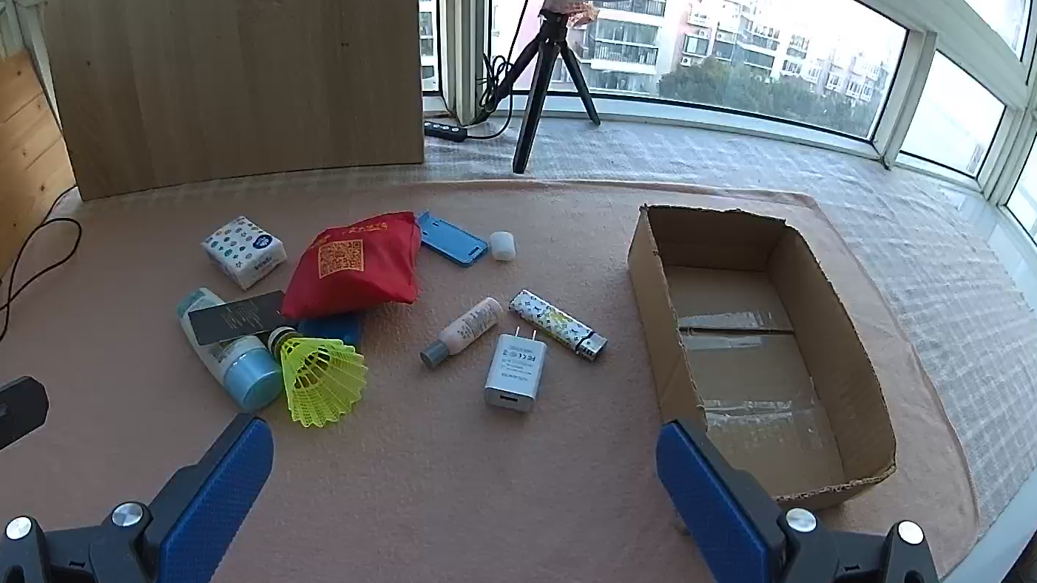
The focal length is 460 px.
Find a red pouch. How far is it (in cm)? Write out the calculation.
Pixel: (356, 259)
Edges: (294, 274), (416, 255)
Span in the image = √((416 − 294)² + (274 − 255)²) = 123 px
Actual span ≈ 9.8 cm
Distance = focal length × actual span / span in the image = 460 × 9.8 / 123 = 36.7 cm
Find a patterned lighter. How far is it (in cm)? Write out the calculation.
Pixel: (555, 324)
Edges: (514, 297), (600, 352)
Span in the image = √((600 − 514)² + (352 − 297)²) = 102 px
Actual span ≈ 8.1 cm
Distance = focal length × actual span / span in the image = 460 × 8.1 / 102 = 36.5 cm
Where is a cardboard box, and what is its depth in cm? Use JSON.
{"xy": [764, 343], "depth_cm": 33.3}
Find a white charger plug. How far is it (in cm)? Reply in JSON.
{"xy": [518, 372], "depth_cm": 30.4}
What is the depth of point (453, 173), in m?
0.520
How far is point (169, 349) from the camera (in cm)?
34.0
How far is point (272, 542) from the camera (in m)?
0.237
